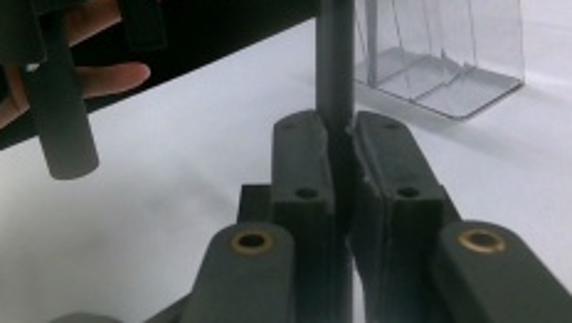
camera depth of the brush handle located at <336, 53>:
0.09 metres
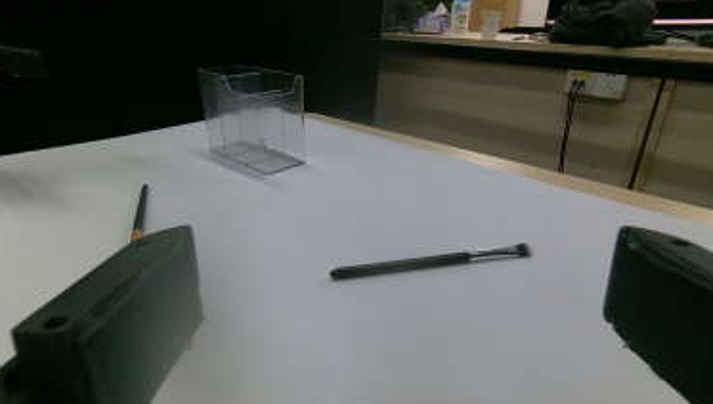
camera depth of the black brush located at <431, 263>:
0.30 metres
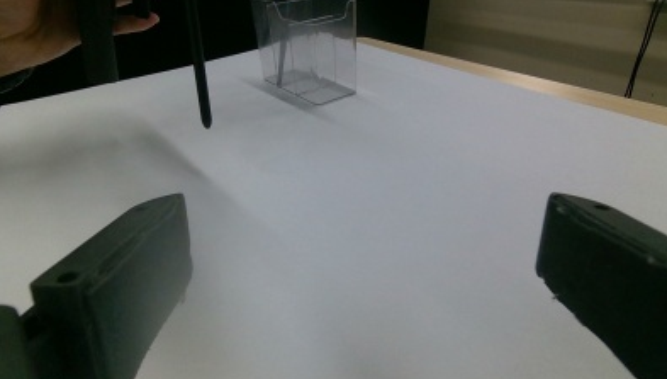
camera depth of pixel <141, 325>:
0.07 metres
